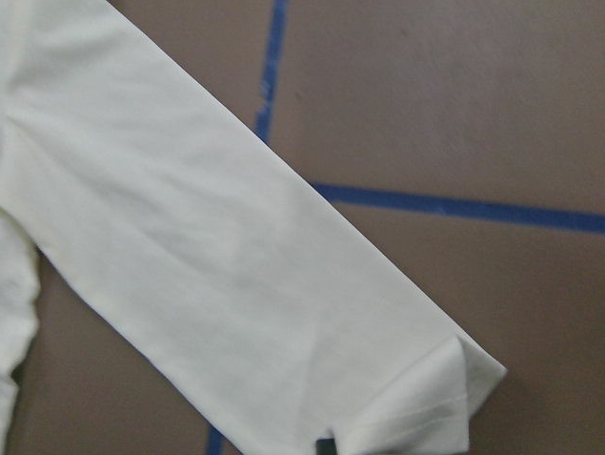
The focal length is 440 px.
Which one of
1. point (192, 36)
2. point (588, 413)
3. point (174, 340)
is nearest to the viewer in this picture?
point (588, 413)

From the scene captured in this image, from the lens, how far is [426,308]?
0.236 metres

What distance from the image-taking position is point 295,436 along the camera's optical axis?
0.240 meters

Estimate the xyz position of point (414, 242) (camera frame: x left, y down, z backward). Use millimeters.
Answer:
(-62, 8, -242)

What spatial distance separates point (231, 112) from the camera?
27.0 cm

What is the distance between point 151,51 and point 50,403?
0.751ft

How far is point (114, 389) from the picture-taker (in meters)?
0.263

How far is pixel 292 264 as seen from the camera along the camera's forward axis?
25.0cm

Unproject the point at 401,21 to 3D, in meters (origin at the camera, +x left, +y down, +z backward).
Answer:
(-0.058, -0.121, -0.259)

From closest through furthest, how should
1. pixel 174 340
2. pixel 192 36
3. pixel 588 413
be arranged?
1. pixel 588 413
2. pixel 174 340
3. pixel 192 36

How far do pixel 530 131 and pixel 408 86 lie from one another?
7.1cm

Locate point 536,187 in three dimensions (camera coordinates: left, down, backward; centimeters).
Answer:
(-12.5, -2.1, -23.5)

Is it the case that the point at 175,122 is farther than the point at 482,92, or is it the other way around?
the point at 175,122

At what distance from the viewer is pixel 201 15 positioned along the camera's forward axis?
282 millimetres

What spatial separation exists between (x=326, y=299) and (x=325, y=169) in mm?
75

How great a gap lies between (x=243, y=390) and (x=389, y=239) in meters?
0.118

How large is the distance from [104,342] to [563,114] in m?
0.293

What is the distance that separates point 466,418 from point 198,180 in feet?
0.630

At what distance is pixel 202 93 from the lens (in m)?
0.275

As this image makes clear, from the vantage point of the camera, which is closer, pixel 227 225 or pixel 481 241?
pixel 481 241

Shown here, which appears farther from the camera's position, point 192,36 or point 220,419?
point 192,36

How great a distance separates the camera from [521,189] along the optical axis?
0.236 m

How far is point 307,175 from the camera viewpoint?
25.7 cm
